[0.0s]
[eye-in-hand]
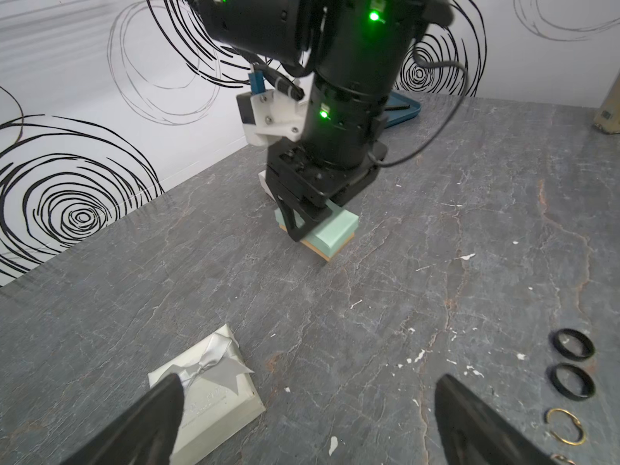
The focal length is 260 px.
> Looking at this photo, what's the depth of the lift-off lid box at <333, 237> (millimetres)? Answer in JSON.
{"answer_mm": 264}
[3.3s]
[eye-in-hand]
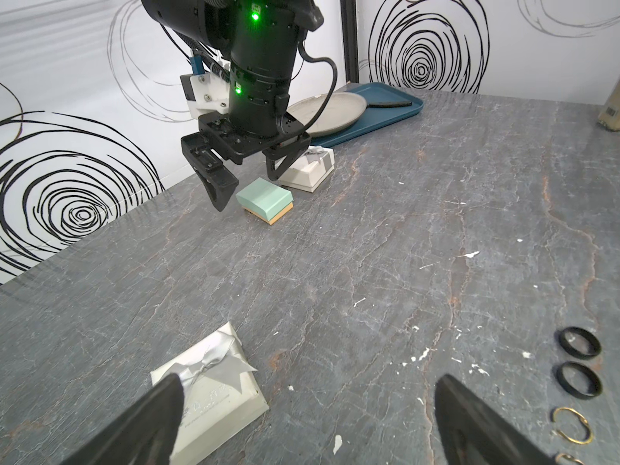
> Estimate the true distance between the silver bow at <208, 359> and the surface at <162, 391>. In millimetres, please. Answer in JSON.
{"answer_mm": 149}
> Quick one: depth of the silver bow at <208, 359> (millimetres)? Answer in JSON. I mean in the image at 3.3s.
{"answer_mm": 217}
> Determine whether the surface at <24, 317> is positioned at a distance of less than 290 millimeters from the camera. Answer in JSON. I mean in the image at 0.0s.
{"answer": false}
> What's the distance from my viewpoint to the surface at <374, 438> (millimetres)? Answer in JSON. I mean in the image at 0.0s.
{"answer_mm": 195}
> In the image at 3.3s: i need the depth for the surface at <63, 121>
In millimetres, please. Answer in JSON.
{"answer_mm": 434}
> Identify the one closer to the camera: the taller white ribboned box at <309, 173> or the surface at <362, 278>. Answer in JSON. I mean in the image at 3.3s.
{"answer": "surface at <362, 278>"}
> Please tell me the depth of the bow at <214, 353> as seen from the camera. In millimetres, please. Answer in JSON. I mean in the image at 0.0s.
{"answer_mm": 221}
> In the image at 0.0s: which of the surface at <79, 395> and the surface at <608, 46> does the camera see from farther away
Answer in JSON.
{"answer": "surface at <608, 46>"}
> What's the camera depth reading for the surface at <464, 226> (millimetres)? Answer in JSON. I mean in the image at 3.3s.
{"answer_mm": 317}
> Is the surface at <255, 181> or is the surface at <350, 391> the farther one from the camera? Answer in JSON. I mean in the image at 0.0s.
{"answer": "surface at <255, 181>"}
